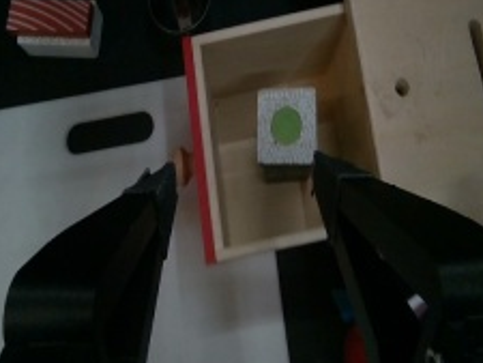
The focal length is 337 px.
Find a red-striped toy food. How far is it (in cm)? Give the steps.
Location: (54, 22)
Endpoints: (7, 28), (101, 28)
Size in the image = 101 − 7 = 94 px
Actual size ≈ 8.0 cm
Distance from the camera = focal length × actual size / size in the image = 337 × 8.0 / 94 = 28.7 cm
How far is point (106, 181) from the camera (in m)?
0.294
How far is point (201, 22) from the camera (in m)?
0.320
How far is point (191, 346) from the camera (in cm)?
27.0
